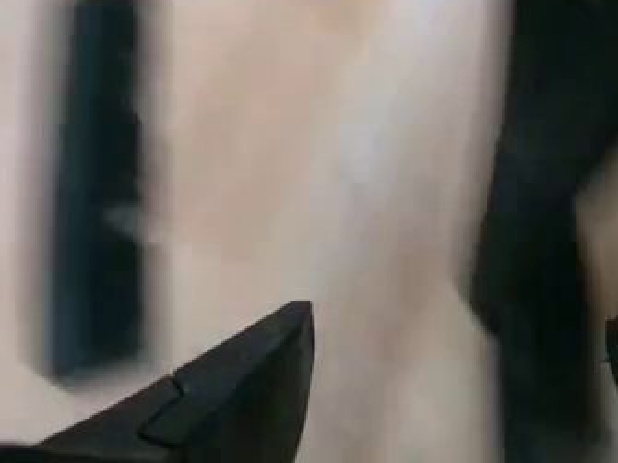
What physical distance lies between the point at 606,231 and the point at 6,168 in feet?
0.534

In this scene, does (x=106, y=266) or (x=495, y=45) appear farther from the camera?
(x=495, y=45)

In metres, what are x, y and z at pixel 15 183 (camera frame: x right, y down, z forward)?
(-0.077, -0.013, 0.171)

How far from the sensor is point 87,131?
176 millimetres

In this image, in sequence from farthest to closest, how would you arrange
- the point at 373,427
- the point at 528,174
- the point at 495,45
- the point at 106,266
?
the point at 495,45 > the point at 106,266 > the point at 373,427 > the point at 528,174

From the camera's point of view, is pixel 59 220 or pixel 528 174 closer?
pixel 528 174

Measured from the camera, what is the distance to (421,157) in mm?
166

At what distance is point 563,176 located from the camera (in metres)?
0.108

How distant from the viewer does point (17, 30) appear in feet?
0.633

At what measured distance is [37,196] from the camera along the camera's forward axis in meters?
0.169

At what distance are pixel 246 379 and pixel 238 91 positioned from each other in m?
0.119

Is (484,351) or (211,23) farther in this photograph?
(211,23)

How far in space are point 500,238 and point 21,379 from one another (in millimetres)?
114

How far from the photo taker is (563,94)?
0.334 feet

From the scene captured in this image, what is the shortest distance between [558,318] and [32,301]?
13.0 centimetres

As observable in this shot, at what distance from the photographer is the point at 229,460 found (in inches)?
2.81

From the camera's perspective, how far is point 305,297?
0.498ft

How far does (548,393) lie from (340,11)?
0.130m

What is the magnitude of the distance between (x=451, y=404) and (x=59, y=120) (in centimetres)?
13.1

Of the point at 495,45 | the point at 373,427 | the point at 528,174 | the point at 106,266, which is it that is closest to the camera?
the point at 528,174

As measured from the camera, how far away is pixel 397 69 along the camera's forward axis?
0.588 feet

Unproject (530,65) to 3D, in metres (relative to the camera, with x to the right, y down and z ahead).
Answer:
(0.043, -0.032, 0.110)

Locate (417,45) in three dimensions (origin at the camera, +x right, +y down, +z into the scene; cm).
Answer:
(3.4, -5.8, 18.2)
